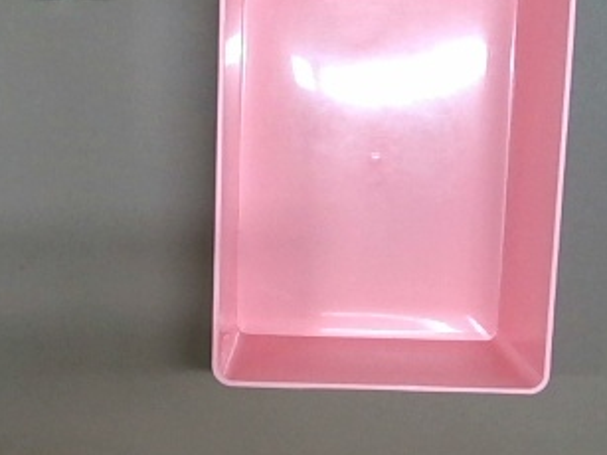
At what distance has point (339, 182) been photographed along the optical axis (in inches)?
24.69

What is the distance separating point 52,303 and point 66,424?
10.6cm

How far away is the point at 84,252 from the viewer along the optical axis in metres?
0.632

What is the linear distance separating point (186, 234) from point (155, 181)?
0.051m

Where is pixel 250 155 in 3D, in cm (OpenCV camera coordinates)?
(-4.4, -5.9, 62.3)

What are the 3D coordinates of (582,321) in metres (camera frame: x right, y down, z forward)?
(0.233, 0.078, 0.647)

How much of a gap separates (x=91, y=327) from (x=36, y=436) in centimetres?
11.0

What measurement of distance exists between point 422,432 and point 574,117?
0.291m

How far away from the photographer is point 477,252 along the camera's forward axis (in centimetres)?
63.7

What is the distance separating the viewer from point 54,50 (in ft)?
1.994

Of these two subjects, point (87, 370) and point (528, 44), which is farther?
point (87, 370)

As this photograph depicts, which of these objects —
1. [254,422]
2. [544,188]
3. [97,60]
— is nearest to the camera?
[544,188]

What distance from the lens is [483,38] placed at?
2.005 feet

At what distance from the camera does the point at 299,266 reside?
2.091 feet

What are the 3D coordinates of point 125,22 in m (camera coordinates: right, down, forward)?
(-0.143, -0.164, 0.605)

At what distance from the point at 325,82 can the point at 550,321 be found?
0.823ft

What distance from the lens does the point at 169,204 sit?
2.058ft

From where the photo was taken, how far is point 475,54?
24.12 inches

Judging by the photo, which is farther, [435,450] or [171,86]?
[435,450]

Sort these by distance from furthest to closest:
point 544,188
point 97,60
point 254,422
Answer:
point 254,422 > point 97,60 > point 544,188

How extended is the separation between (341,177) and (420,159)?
2.59 inches

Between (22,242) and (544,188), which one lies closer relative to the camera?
(544,188)

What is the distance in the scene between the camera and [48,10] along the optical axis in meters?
0.603
